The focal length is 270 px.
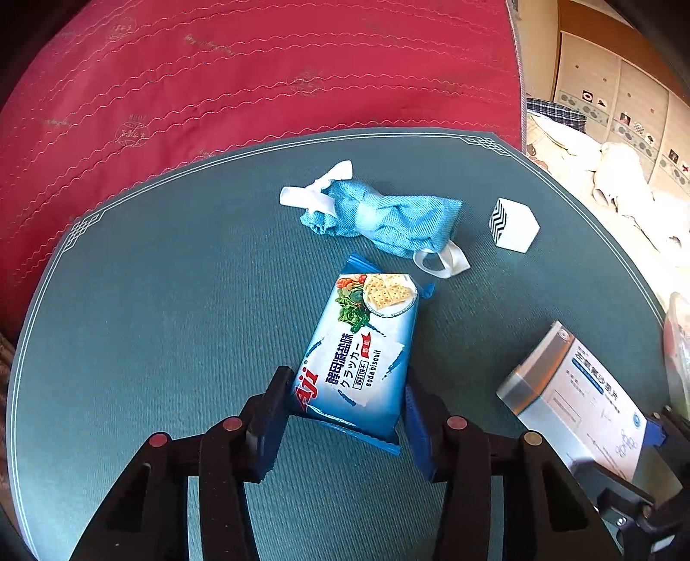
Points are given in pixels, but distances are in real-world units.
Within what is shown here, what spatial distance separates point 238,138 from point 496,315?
1.491ft

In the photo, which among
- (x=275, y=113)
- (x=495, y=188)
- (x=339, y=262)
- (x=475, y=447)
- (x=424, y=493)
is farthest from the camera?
(x=275, y=113)

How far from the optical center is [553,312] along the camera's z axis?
0.152m

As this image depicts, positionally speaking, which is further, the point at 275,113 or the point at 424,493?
the point at 275,113

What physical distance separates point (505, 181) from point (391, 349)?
0.949ft

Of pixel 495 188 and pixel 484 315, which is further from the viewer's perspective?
pixel 495 188

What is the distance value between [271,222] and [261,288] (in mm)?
68

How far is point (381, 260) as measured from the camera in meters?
0.176

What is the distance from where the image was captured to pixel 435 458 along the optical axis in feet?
0.216

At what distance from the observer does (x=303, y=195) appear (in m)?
0.151

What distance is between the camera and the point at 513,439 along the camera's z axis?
6.8 cm

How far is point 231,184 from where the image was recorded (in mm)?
244

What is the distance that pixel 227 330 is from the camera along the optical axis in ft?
0.477

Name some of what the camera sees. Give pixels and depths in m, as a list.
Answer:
- cracker pack (366, 345): 0.114 m
- teal tabletop (172, 280): 0.168 m
- red bedspread (258, 86): 0.318 m
- small white cube (513, 224): 0.167 m

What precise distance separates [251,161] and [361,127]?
25.7 cm

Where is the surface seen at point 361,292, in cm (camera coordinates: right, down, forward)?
(0.7, -0.6, 13.0)

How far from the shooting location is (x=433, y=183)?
242mm

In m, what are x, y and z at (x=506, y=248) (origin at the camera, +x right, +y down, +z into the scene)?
(0.130, -0.046, 0.186)
